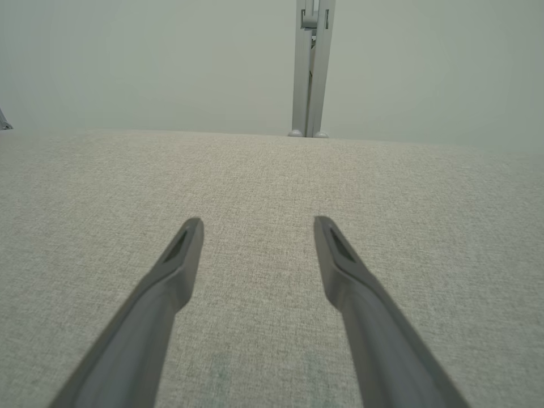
Depth of the metal post at (302, 83) from the viewer? Measure in millimetres. Answer in a sentence.
Answer: The scene depth at the metal post at (302, 83) is 677 mm.
Please report the distance between the lens and the spot at (83, 320). Measure in millimetres. Answer in a sentence.
Answer: Measured from the camera, the spot at (83, 320) is 158 mm away.
distance from camera to the spot at (530, 212)? Measure in millimetres. Answer in a sentence.
Answer: Seen from the camera, the spot at (530, 212) lies at a depth of 252 mm.
Along the viewing direction, how far away is the spot at (46, 222)? Measure in millimetres. Answer in a sentence.
Answer: In camera coordinates, the spot at (46, 222) has a depth of 226 mm.
Tell me the distance between the camera and the spot at (64, 176). Measure in millimetres. Answer in a sentence.
Answer: The scene depth at the spot at (64, 176) is 287 mm.
Give the 3D distance separating the metal post at (302, 83) and the spot at (307, 30). Measure in millimetres. Answer in a sentence.
Answer: The metal post at (302, 83) and the spot at (307, 30) are 112 mm apart.
